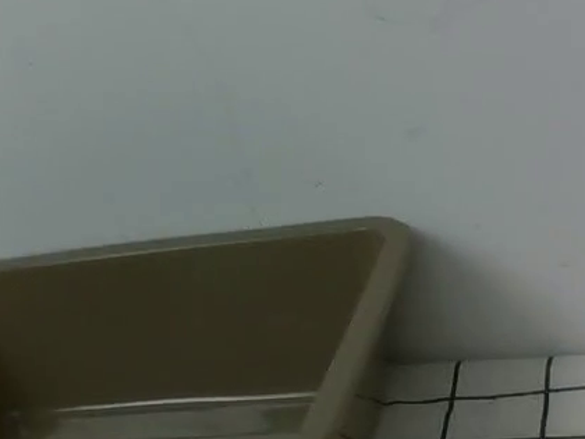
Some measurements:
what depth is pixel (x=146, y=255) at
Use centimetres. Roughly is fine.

Roughly 70 centimetres

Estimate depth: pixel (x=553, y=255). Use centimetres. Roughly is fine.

Roughly 65 centimetres

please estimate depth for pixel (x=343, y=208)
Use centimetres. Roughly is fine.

Roughly 67 centimetres

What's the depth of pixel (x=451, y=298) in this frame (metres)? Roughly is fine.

Roughly 0.67 metres

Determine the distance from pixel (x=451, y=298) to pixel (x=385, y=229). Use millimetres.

Roughly 61 millimetres

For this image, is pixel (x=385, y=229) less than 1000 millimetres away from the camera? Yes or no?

Yes

